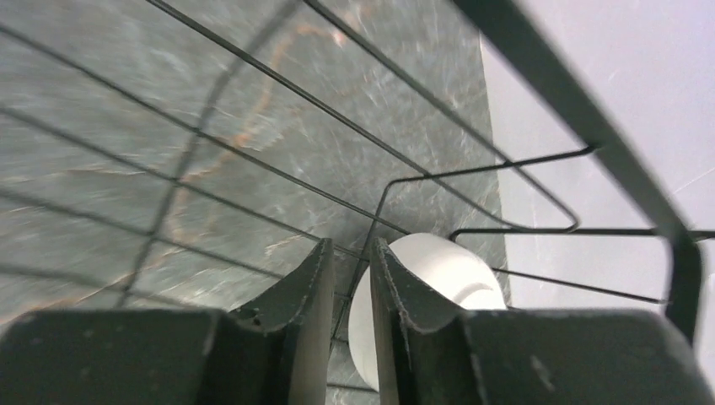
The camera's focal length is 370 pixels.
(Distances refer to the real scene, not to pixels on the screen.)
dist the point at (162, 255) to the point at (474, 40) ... 29.3 centimetres
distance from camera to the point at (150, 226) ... 18.3 centimetres
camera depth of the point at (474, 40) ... 31.5 centimetres
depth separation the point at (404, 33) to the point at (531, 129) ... 6.2 centimetres
